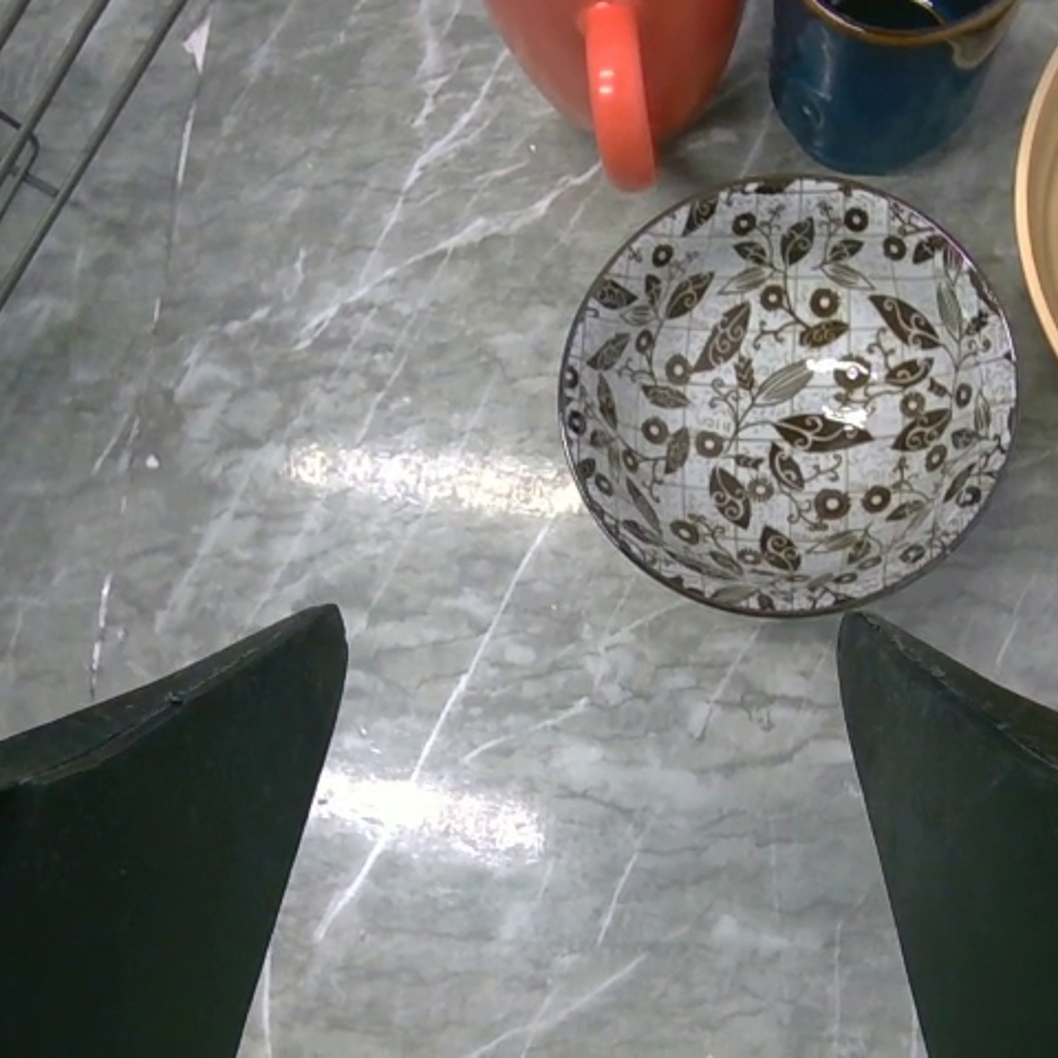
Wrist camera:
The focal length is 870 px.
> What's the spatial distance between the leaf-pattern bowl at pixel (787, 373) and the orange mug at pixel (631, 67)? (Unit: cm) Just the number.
10.3
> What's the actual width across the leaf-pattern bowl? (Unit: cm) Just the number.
11.6
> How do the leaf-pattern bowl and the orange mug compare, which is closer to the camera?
orange mug
